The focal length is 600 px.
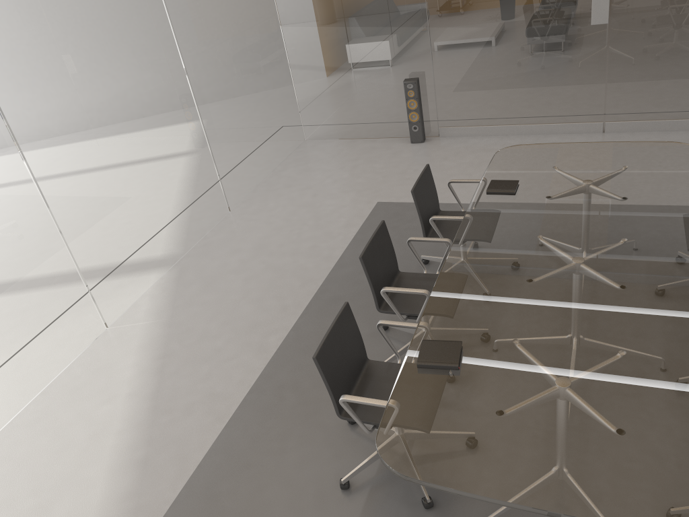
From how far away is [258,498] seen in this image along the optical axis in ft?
10.0

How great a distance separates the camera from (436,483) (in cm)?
211

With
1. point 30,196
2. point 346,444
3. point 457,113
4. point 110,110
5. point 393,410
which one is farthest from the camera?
point 457,113

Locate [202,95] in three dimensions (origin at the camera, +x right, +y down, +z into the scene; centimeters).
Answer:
(-132, -152, 556)

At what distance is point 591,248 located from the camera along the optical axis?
315cm

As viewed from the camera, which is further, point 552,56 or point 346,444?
point 552,56

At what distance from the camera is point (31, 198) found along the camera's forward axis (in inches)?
157

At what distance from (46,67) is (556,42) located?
14.8ft

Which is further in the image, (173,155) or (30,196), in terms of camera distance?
(173,155)

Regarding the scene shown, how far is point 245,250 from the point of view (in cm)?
533

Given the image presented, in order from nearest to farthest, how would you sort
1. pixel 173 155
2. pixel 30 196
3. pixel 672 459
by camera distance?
pixel 672 459 < pixel 30 196 < pixel 173 155

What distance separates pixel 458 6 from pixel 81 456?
5153 millimetres

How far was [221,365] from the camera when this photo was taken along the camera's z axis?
402 cm

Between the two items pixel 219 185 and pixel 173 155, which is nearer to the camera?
pixel 173 155

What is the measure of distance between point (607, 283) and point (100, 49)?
384 centimetres

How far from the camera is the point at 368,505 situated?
115 inches

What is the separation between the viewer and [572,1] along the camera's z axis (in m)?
5.54

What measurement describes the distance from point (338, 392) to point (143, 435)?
1.47 meters

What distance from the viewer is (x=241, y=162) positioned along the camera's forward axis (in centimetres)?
622

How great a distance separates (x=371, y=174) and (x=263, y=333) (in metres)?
2.58

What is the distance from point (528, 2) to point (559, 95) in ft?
3.19

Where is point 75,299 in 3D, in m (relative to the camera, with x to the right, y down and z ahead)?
(-1.96, 0.30, 4.35)

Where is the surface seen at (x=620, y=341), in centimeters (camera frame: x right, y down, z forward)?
(117, 35, 254)
